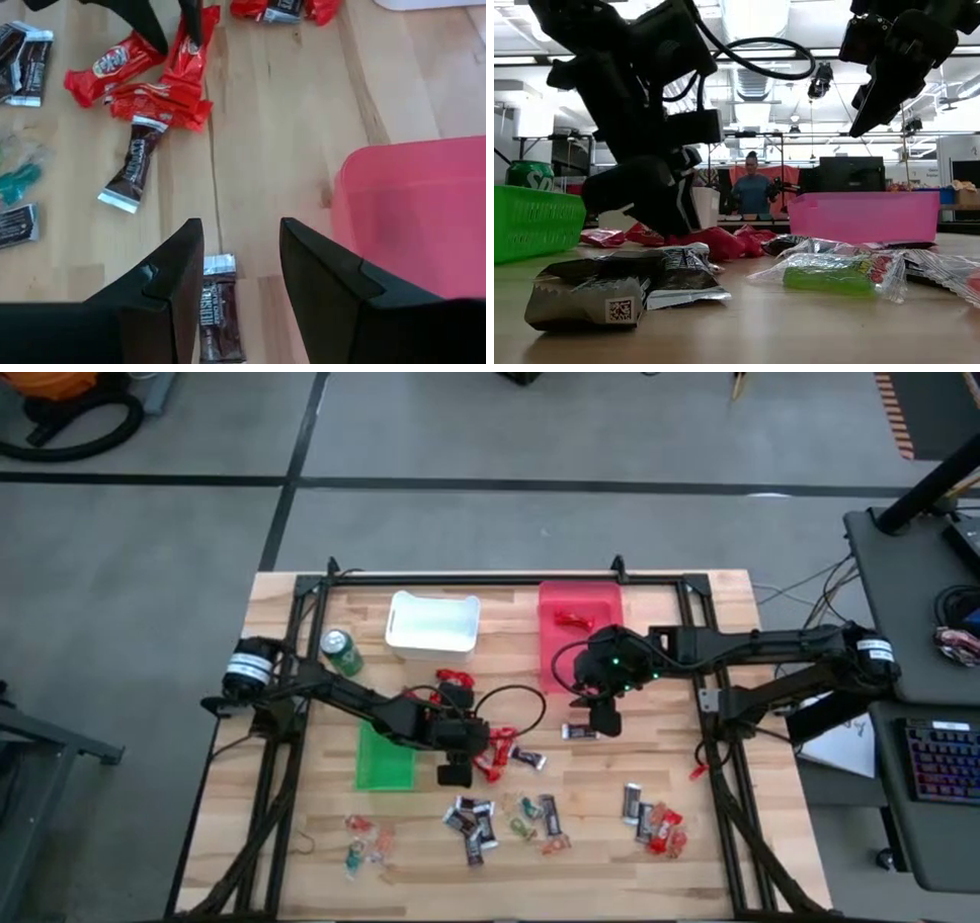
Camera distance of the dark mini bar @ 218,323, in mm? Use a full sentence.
The dark mini bar @ 218,323 sits 220 millimetres from the camera.
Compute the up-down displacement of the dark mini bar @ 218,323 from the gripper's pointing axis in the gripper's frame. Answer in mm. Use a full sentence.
In the end effector frame, the vertical misalignment between the approach axis and the dark mini bar @ 218,323 is 113 millimetres down.
